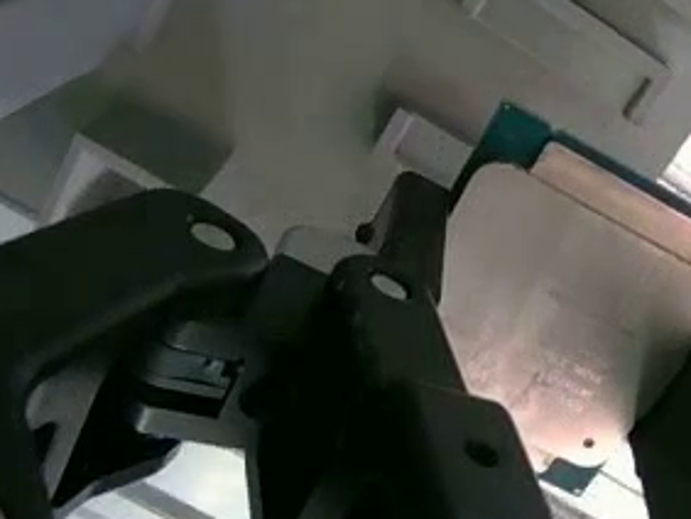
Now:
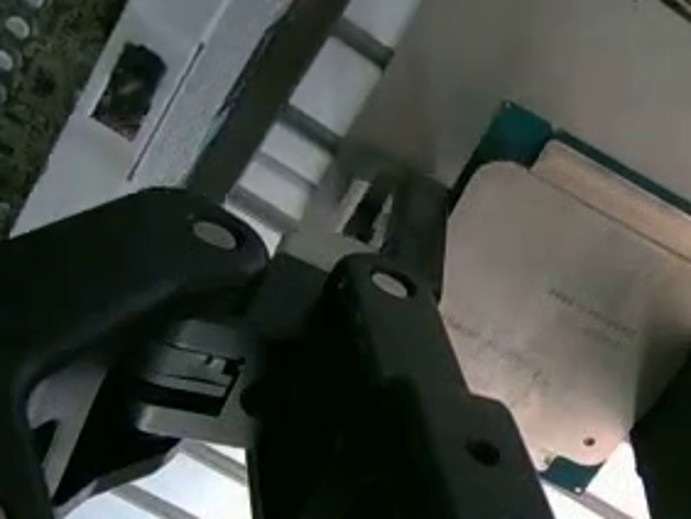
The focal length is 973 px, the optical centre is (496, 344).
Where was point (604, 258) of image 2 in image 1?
moved
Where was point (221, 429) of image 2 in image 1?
on the gripper
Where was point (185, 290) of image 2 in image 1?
on the gripper
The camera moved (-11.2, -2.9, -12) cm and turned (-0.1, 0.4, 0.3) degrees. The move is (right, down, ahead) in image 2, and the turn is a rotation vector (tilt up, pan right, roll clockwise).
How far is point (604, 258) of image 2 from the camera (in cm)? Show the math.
Match in image 1: it moved, so can't triangulate
Depth ≈ 13.9 cm
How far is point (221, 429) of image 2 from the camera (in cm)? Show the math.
Match in image 1: it moves with the camera, so can't triangulate
Depth ≈ 10.7 cm
